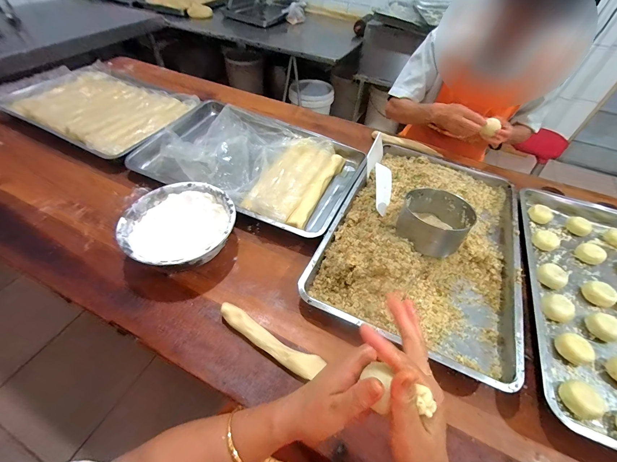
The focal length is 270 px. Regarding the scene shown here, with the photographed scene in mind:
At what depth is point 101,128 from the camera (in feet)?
2.906

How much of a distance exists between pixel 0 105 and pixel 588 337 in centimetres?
174.0

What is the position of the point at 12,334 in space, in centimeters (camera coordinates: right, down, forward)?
(-114.1, 40.0, 105.6)

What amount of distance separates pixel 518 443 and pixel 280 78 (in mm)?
2483

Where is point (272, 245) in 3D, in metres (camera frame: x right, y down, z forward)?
(-0.086, 0.034, 0.646)

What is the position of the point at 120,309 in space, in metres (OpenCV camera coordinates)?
(-0.353, 0.147, 0.516)

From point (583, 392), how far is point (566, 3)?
876 mm

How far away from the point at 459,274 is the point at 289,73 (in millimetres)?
1623

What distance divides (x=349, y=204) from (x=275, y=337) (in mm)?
358

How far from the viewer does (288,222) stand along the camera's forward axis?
637mm

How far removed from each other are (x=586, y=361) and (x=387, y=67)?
5.721 ft

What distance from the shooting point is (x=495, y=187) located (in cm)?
75.7

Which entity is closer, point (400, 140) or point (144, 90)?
point (400, 140)

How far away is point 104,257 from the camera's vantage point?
60.9 centimetres

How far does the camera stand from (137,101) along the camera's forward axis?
994mm

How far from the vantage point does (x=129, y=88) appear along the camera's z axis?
1066 mm

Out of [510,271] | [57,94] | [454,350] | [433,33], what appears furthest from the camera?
[57,94]

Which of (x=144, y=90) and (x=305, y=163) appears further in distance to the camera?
(x=144, y=90)

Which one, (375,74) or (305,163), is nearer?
(305,163)

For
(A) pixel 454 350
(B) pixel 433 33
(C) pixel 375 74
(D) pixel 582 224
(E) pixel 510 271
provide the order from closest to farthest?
(A) pixel 454 350 < (E) pixel 510 271 < (D) pixel 582 224 < (B) pixel 433 33 < (C) pixel 375 74

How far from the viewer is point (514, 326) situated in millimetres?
485

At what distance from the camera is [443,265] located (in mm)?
579

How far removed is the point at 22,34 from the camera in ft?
5.525
